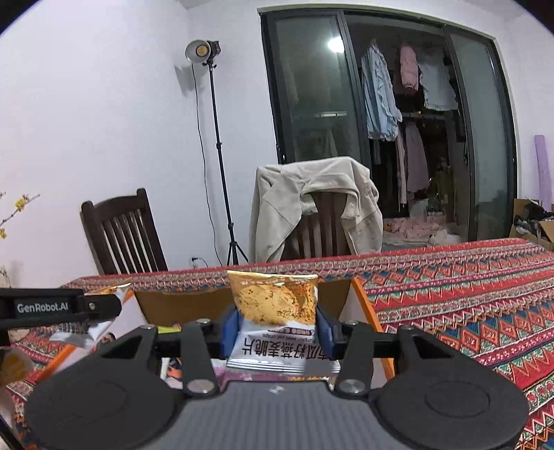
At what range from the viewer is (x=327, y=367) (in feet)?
0.38

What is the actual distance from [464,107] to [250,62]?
182.1 centimetres

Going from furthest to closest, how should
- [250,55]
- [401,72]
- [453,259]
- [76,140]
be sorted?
[401,72]
[250,55]
[76,140]
[453,259]

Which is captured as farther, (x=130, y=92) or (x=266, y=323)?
(x=130, y=92)

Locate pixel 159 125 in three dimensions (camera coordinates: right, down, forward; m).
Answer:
(-0.648, -0.682, 1.184)

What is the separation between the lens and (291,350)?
0.402ft

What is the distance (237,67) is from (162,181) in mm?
1035

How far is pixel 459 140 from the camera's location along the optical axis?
8.675ft

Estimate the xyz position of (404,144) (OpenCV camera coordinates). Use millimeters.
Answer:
(1548, -1292, 2679)

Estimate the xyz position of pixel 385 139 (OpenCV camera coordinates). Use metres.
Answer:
(1.051, -1.083, 2.189)

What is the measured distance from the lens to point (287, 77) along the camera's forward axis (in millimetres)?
1642

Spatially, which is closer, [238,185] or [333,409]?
[333,409]

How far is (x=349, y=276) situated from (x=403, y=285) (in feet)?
0.35

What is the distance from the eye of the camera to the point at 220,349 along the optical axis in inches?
3.63

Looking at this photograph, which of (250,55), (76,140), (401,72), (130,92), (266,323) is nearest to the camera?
(266,323)

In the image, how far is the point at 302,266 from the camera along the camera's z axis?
543mm

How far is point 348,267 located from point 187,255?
1170mm

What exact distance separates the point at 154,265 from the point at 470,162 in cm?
248.8

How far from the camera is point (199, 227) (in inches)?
63.64

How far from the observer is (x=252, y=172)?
1.74 metres

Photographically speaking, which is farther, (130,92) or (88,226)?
(130,92)

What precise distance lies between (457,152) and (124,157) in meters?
3.78

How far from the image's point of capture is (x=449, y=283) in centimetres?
38.0
